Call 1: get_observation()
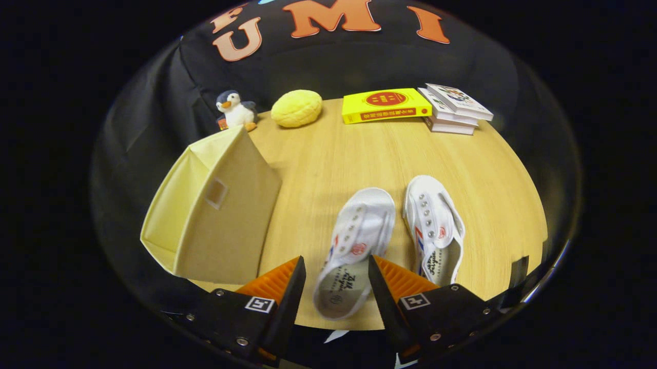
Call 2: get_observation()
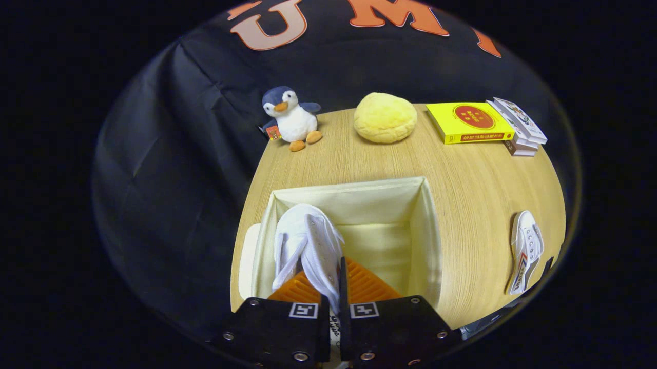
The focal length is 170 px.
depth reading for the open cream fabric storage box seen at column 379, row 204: 208 millimetres.
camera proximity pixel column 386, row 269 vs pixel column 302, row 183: Pixel column 386, row 269.
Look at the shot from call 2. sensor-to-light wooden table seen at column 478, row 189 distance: 278 millimetres.
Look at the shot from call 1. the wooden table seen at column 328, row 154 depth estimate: 398 millimetres.
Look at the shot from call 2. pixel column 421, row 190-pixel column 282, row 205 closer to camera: Pixel column 421, row 190.
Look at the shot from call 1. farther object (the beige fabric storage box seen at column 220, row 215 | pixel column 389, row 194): Pixel column 389, row 194.
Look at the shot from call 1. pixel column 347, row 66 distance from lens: 494 millimetres.
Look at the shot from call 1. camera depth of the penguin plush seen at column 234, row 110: 488 millimetres.
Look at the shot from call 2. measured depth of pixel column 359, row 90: 540 millimetres.
